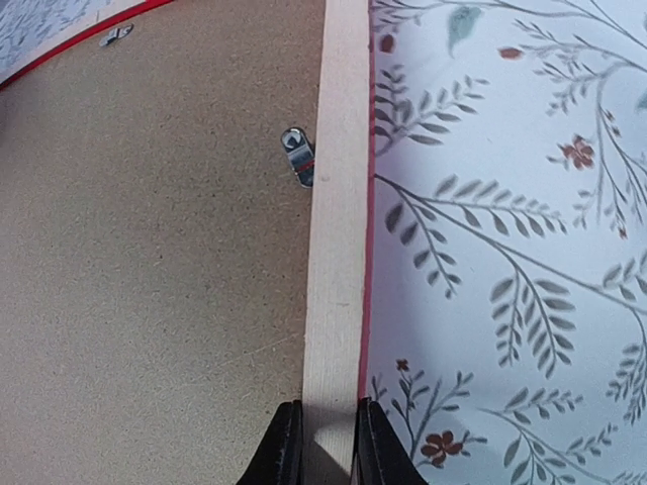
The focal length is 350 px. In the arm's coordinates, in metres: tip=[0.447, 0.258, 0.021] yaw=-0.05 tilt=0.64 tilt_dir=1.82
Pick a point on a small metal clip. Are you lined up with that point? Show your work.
Small metal clip: at (297, 147)
Going straight down, the gripper lands at: (331, 414)
Gap right in the picture ≈ -0.007 m
Gap up in the picture ≈ 0.082 m
Picture right, in the arm's axes = (cos(yaw), sin(yaw)) = (cos(-0.05), sin(-0.05)) = (0.999, -0.050)
Picture up, in the arm's axes = (-sin(yaw), cos(yaw)) = (0.050, 0.999)
Move = gap right · picture right + gap up · picture up = -0.007 · (0.999, -0.050) + 0.082 · (0.050, 0.999) = (-0.003, 0.082) m
New position = tip + move = (0.447, 0.258) + (-0.003, 0.082) = (0.444, 0.340) m
Distance to move = √((-0.003)² + 0.082²) = 0.082 m
Lined up (within 0.02 m)? 0.082 ≥ 0.02, so no
